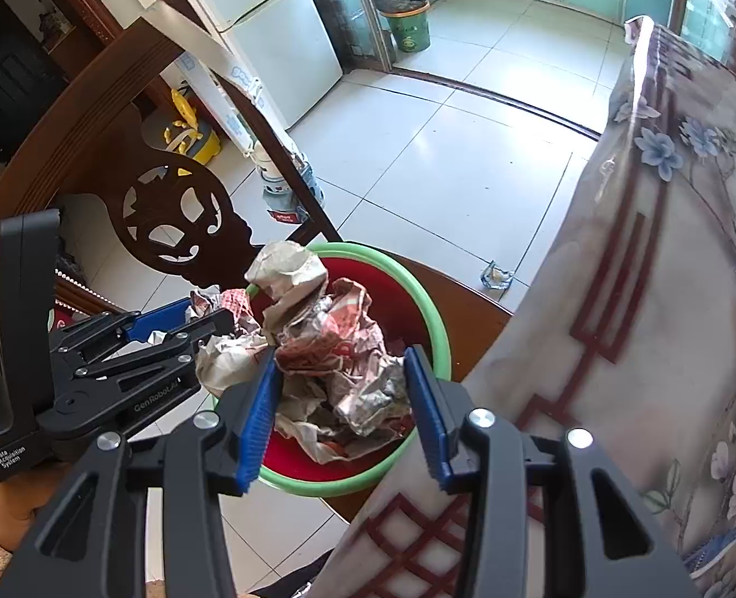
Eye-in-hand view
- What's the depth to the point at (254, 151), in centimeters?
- 50.9cm.
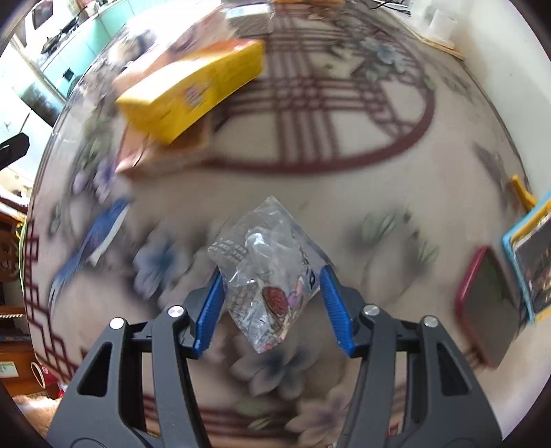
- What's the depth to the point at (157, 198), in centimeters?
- 15.9cm.
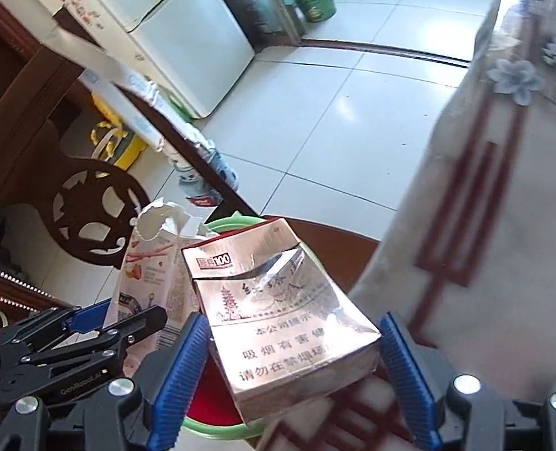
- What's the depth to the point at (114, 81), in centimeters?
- 43.3cm.
